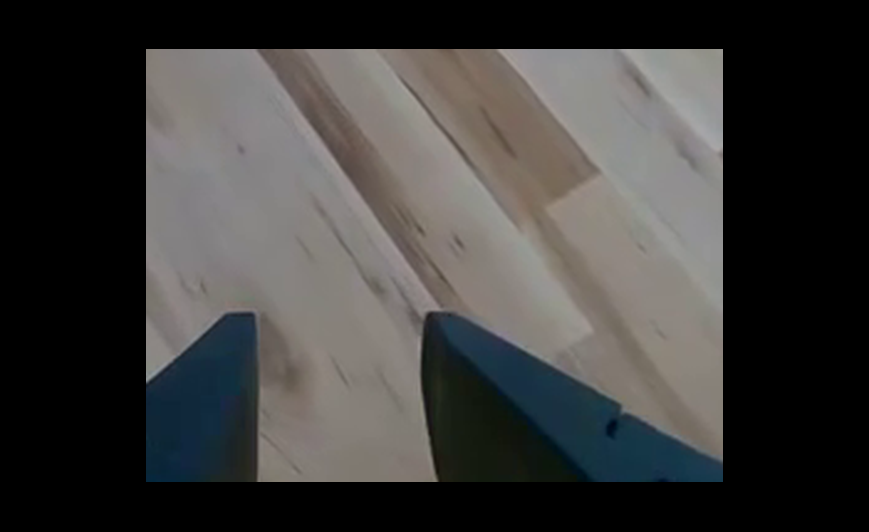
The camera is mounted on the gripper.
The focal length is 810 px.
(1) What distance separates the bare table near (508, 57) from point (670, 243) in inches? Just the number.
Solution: 4.0
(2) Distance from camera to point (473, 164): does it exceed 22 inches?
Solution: no
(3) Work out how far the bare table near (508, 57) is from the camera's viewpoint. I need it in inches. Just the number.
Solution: 14.1
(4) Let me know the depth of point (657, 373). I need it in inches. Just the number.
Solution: 12.7
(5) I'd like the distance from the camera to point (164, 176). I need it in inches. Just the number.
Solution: 12.6
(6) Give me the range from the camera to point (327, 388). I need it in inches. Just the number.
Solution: 11.9
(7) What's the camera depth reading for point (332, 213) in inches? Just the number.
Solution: 12.8
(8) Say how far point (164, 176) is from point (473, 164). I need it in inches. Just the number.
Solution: 5.1
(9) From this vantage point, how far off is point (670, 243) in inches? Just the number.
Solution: 13.3
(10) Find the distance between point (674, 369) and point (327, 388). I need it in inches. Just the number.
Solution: 5.1
